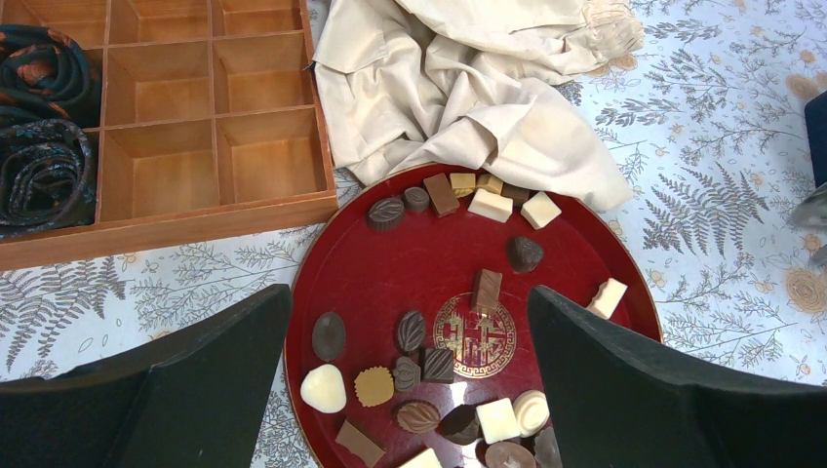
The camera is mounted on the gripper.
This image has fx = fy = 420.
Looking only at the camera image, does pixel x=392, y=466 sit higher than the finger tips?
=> No
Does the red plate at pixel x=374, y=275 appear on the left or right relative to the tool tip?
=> Left
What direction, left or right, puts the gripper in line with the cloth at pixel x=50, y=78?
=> Left
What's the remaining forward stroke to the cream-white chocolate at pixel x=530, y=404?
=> ~1.0 inches
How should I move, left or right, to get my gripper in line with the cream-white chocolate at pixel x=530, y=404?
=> Right
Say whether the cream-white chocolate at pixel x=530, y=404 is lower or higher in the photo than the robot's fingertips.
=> Lower
